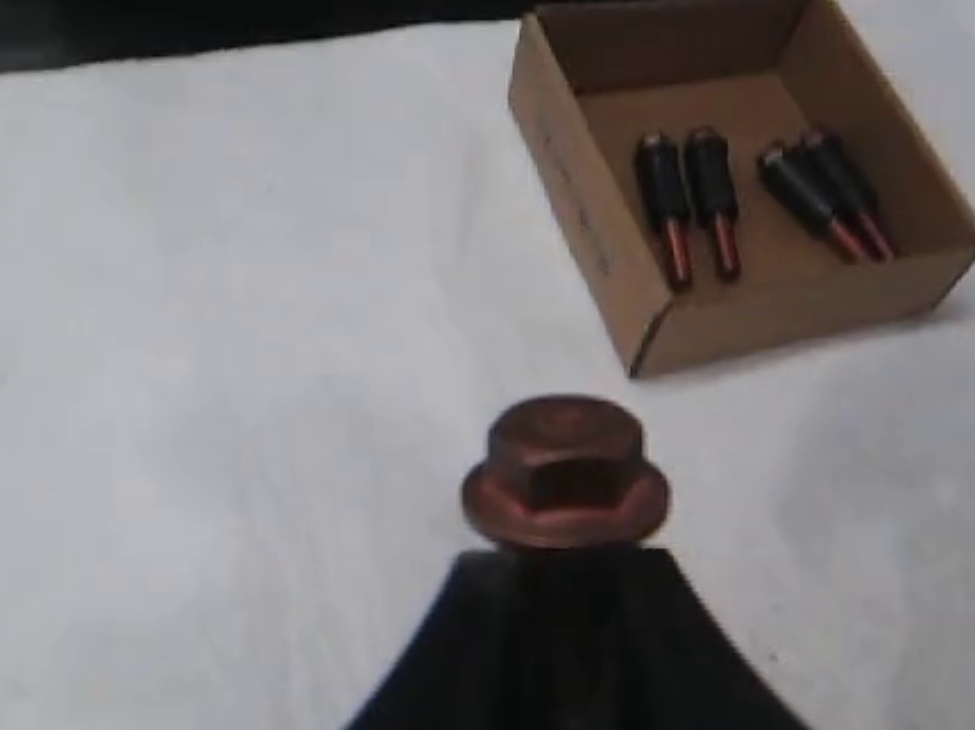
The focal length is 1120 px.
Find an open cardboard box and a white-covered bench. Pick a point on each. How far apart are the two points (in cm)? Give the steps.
Open cardboard box: pixel (586, 196), depth: about 42.6 cm
White-covered bench: pixel (168, 400), depth: about 38.3 cm
Difference in the image plane: about 16.2 cm
Depth difference = 42.6 - 38.3 = 4.3 cm
Straight-line distance = sqrt(difference in the image plane^2 + depth difference^2) = sqrt(16.2^2 + 4.3^2) = 16.8 cm
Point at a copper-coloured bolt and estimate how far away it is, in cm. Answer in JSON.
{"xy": [567, 477], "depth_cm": 10.1}
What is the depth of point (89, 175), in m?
0.43
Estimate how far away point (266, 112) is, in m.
0.46
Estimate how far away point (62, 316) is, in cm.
39.2
